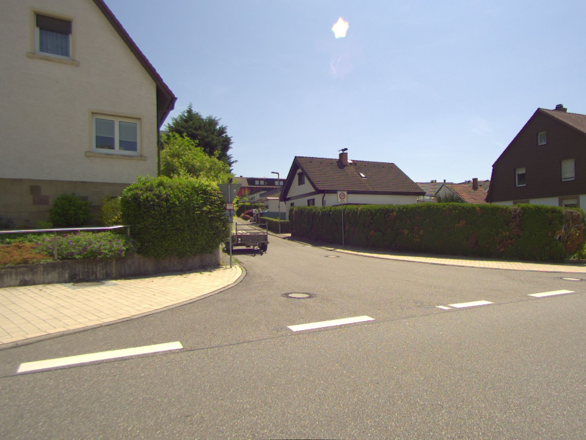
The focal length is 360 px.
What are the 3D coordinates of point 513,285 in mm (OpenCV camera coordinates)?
(5610, 1592, 8971)

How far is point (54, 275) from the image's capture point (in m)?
8.29

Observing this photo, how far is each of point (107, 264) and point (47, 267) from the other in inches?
49.5

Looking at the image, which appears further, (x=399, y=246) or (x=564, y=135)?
(x=564, y=135)

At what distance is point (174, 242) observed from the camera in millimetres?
10465

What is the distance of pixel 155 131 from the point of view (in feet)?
43.5

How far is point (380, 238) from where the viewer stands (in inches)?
709

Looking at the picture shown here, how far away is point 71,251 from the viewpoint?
8609 millimetres

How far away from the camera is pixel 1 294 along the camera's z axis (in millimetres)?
6754

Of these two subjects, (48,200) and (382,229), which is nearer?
(48,200)

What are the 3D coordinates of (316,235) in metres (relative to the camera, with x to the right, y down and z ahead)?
(1.60, 1.05, 24.38)

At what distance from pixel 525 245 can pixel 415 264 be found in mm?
6129

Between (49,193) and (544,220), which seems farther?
(544,220)

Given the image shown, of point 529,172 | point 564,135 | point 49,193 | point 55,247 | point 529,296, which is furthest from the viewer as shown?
point 529,172

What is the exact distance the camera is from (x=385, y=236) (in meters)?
17.8

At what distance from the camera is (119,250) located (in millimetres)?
9193

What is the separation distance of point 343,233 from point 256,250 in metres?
5.59

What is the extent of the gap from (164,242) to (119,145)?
4771 mm

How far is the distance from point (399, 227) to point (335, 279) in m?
9.20

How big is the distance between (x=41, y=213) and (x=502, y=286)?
1333 centimetres

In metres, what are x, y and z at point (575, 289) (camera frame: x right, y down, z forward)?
(6.81, 1.60, 8.45)

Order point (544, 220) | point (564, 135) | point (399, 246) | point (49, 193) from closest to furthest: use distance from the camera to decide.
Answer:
1. point (49, 193)
2. point (544, 220)
3. point (399, 246)
4. point (564, 135)

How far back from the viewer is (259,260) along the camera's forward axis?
13.6 meters
